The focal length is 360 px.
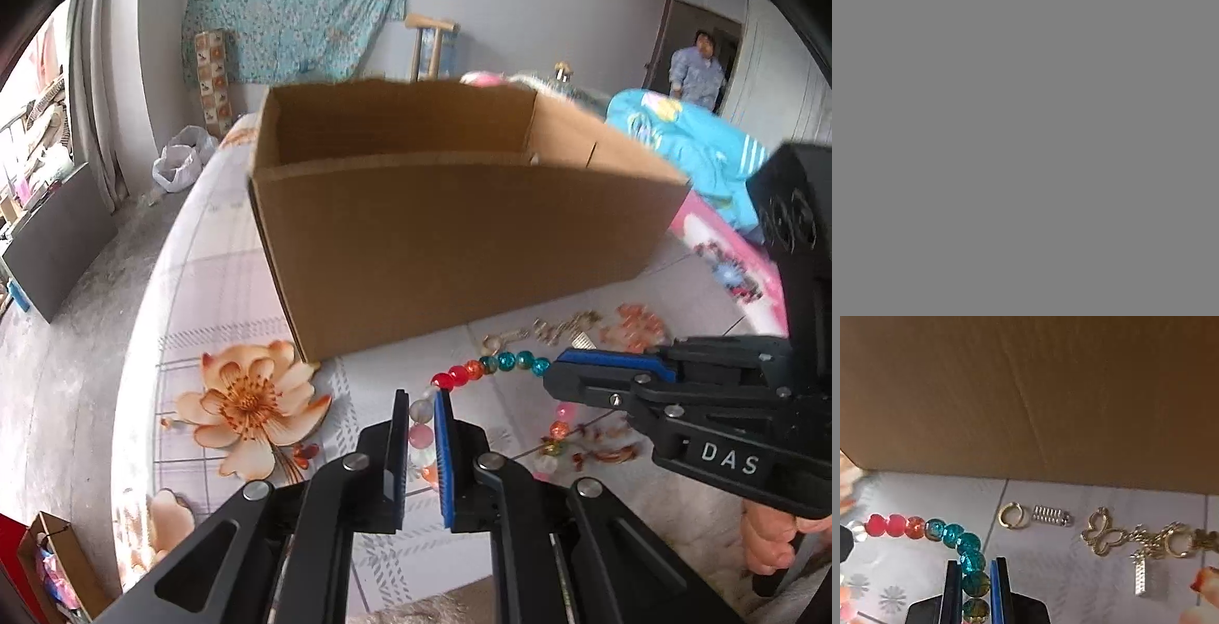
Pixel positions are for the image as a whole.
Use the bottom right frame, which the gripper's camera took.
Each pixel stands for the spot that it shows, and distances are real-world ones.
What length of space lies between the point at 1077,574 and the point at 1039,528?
0.093 ft

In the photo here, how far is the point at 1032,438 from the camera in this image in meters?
0.153

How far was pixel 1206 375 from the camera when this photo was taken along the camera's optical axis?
10.6 centimetres

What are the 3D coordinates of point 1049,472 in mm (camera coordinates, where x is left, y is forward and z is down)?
(-10, 170, 1)

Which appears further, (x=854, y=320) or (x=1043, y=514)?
(x=1043, y=514)

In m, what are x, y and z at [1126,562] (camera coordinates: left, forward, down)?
(-0.041, 0.144, 0.038)

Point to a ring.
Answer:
(1012, 517)

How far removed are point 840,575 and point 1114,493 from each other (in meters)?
0.146

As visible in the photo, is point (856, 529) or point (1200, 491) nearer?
point (1200, 491)

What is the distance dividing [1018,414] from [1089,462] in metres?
0.038

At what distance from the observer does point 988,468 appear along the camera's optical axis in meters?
0.178

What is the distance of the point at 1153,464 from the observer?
0.487ft

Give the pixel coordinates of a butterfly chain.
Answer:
(1148,542)

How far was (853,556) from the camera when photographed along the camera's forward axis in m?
0.172

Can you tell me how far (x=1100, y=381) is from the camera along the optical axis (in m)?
0.121

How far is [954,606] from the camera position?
0.304 feet

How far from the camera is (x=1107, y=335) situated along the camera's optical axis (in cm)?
10.4

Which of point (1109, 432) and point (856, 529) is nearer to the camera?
point (1109, 432)

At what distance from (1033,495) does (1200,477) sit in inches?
3.10
